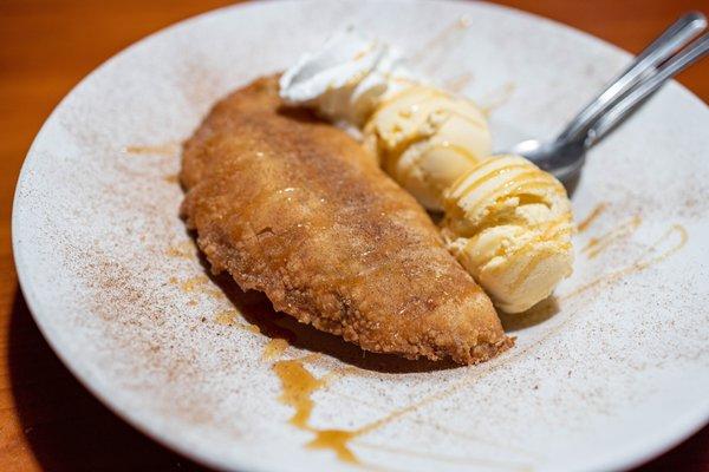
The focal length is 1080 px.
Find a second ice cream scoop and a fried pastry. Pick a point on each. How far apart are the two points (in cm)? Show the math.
Second ice cream scoop: at (511, 230), depth: about 39.3 cm
Fried pastry: at (327, 233), depth: about 38.4 cm
Offset across the image: about 6.7 cm
Depth offset = 39.3 - 38.4 = 0.9 cm
Total distance = sqrt(offset across the image^2 + depth offset^2) = sqrt(6.7^2 + 0.9^2) = 6.8 cm
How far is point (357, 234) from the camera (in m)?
0.386
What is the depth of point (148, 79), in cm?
46.1
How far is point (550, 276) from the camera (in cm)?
39.4
